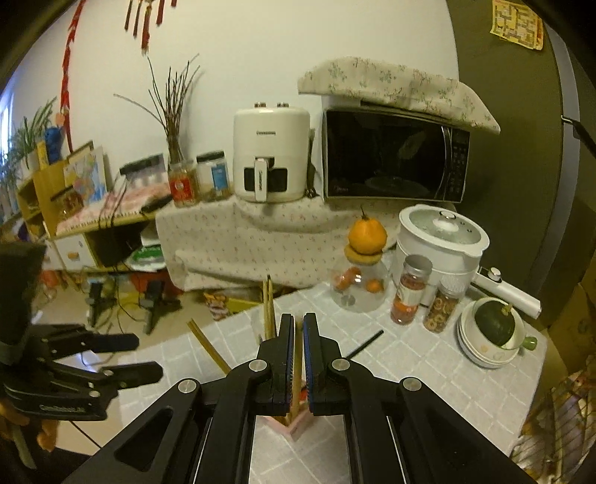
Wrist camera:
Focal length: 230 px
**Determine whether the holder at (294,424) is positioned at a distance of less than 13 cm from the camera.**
no

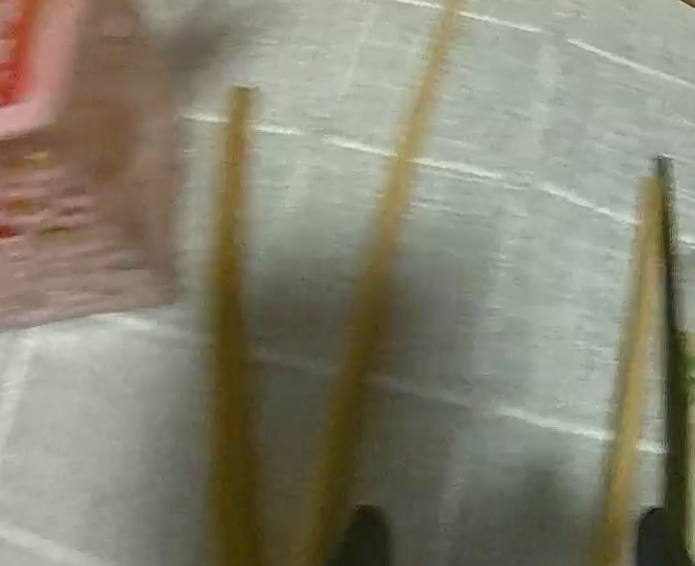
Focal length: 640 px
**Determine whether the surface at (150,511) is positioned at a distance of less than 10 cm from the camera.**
no

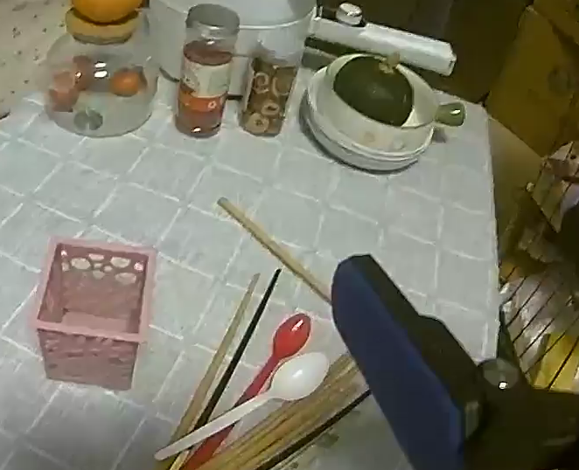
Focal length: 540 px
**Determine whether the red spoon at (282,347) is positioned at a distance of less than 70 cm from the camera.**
yes

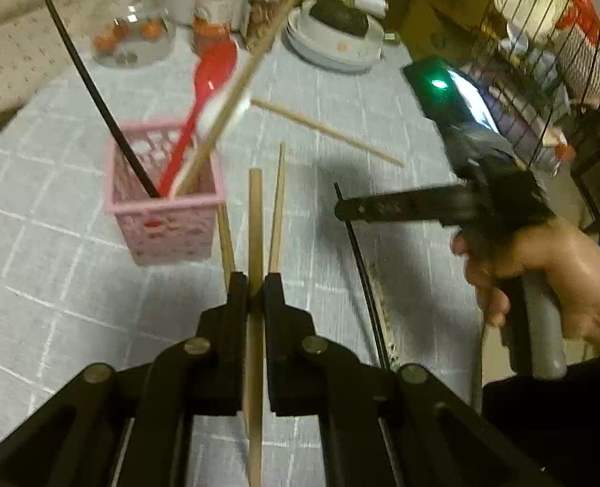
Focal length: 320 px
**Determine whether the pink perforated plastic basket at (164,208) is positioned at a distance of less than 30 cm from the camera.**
yes

